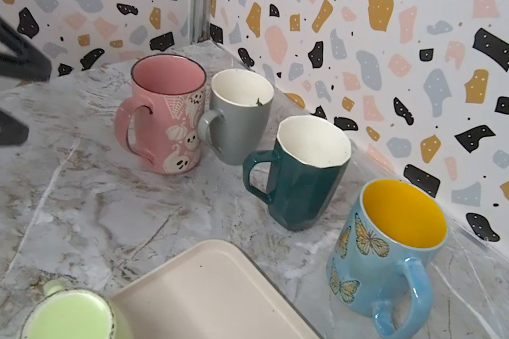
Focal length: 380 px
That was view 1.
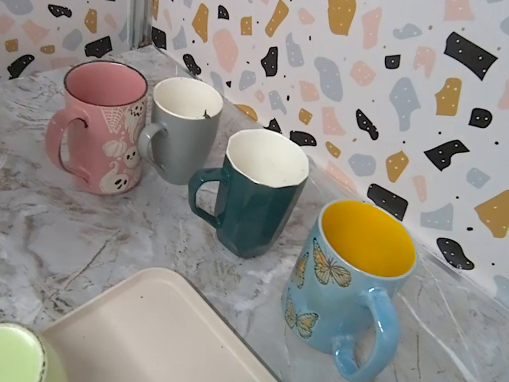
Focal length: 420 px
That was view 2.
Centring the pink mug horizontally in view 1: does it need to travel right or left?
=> right
